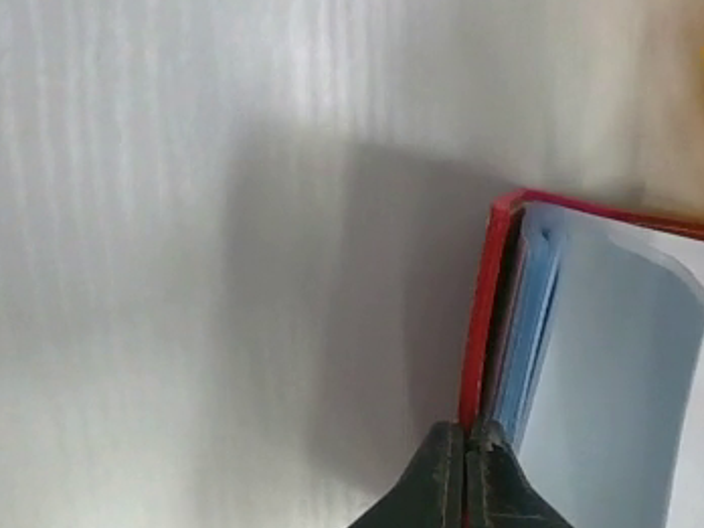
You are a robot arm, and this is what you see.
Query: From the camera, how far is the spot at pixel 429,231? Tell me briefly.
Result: About 19.4 centimeters from the camera.
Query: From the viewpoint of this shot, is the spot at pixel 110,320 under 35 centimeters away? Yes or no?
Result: Yes
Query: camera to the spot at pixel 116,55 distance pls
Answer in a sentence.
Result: It's 15.7 centimeters away.
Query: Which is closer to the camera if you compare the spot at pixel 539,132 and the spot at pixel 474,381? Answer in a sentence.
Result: The spot at pixel 474,381 sits closer.
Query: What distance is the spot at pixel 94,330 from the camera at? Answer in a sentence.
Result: It's 16.9 centimeters away.
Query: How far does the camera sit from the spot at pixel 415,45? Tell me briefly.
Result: 17.9 centimeters or so.
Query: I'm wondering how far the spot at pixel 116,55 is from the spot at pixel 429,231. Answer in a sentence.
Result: The distance is about 7.8 centimeters.
